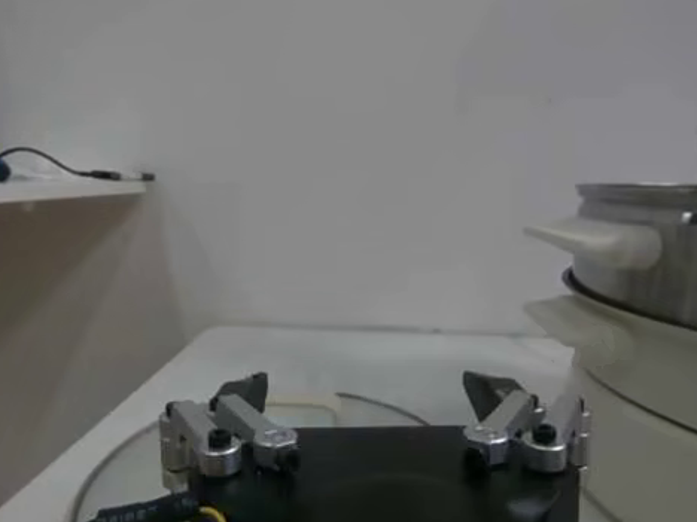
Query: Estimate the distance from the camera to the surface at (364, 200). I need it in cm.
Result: Measured from the camera, the surface at (364, 200) is 68 centimetres away.
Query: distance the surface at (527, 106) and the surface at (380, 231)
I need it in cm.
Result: In the real scene, the surface at (527, 106) and the surface at (380, 231) are separated by 25 centimetres, point to point.
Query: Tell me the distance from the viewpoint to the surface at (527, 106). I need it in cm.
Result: Relative to the camera, the surface at (527, 106) sits at a depth of 64 centimetres.
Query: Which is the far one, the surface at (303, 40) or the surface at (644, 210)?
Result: Of the surface at (303, 40) and the surface at (644, 210), the more distant from the viewpoint is the surface at (303, 40).
